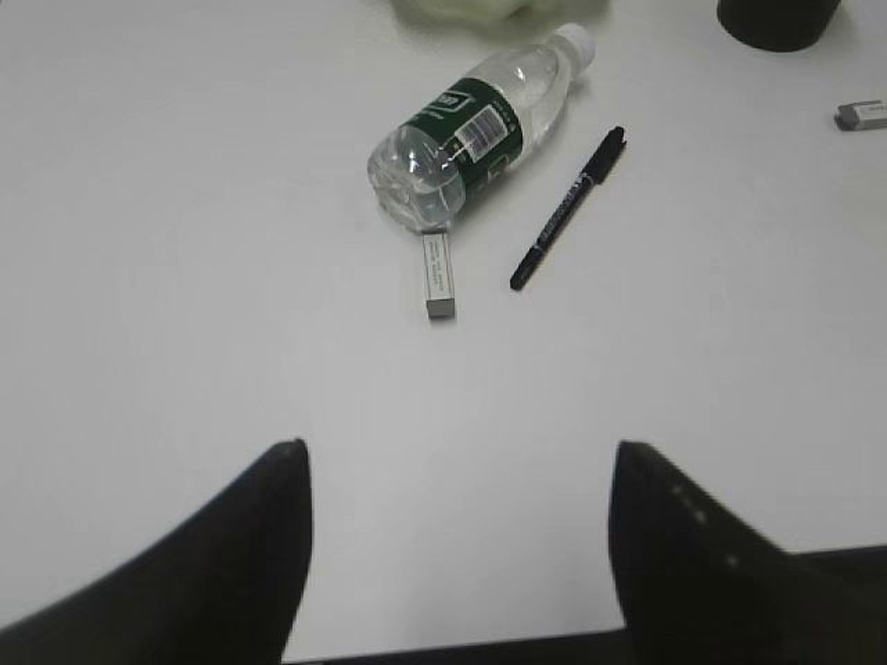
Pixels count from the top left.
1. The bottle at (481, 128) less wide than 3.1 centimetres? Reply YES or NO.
NO
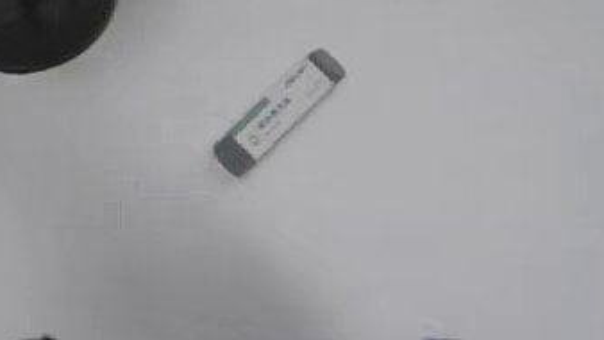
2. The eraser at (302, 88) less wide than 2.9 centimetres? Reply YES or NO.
YES
